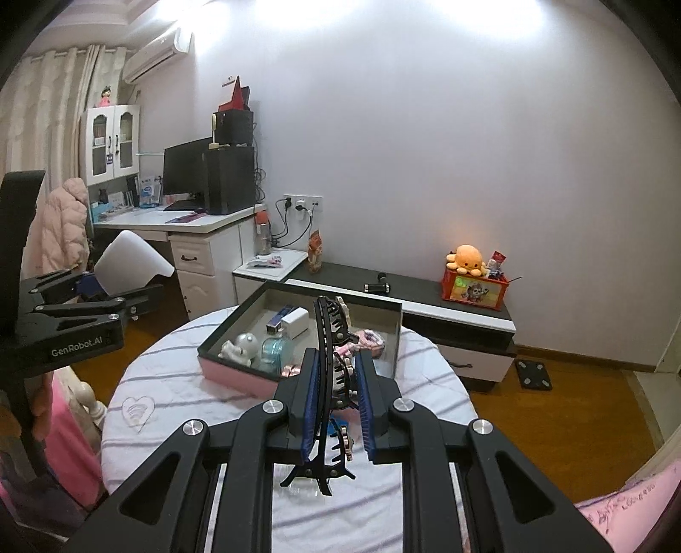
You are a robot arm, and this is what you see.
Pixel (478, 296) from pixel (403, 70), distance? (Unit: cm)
approximately 122.9 cm

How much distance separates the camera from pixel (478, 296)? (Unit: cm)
approximately 116.8 cm

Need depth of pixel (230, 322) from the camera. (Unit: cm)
approximately 41.8 cm

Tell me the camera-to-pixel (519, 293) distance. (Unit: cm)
approximately 128.8 cm

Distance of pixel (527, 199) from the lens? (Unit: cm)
approximately 105.6 cm

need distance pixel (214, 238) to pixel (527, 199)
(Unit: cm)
approximately 161.9 cm

